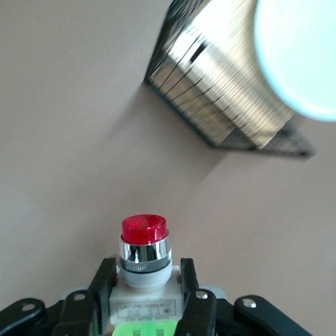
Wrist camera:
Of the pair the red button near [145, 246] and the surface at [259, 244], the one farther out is the surface at [259, 244].
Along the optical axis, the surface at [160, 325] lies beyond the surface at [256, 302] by 0.03 meters.
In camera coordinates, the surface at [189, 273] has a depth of 0.14 meters.
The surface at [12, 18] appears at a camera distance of 0.39 meters.
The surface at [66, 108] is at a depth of 0.41 meters.
